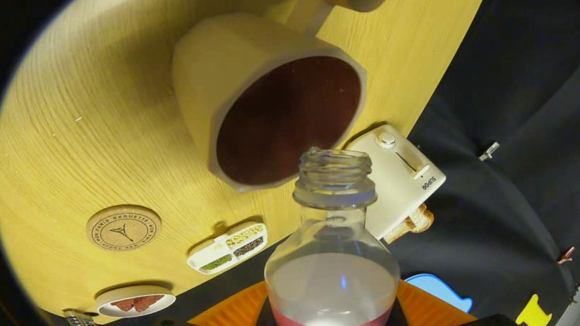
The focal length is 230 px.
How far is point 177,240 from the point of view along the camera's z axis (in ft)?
0.98

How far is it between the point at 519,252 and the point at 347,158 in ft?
3.49

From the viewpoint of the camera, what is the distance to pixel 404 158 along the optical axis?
0.34 m

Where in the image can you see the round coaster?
(124, 226)

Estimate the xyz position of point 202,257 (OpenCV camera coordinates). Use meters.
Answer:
(-0.155, 0.175, 0.345)

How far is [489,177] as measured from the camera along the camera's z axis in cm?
72.7

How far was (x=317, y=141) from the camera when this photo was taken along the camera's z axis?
0.404ft

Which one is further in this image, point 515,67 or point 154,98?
point 515,67

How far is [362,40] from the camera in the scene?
228mm

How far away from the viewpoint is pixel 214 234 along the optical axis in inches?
14.16

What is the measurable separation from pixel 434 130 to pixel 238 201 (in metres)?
0.91

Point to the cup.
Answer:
(269,114)

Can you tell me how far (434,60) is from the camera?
0.35m

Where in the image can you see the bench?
(85,129)

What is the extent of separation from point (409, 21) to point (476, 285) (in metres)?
0.88

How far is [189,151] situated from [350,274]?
190mm

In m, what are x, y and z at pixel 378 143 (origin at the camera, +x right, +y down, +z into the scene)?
(0.143, -0.039, 0.363)

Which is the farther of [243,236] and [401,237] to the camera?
[401,237]

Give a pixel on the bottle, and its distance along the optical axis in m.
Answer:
(332, 287), 0.079 m

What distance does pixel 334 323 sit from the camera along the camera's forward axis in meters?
0.07

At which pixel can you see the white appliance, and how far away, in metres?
(401, 180), 0.317 metres

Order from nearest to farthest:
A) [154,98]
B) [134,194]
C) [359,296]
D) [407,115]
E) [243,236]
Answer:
[359,296]
[154,98]
[134,194]
[243,236]
[407,115]
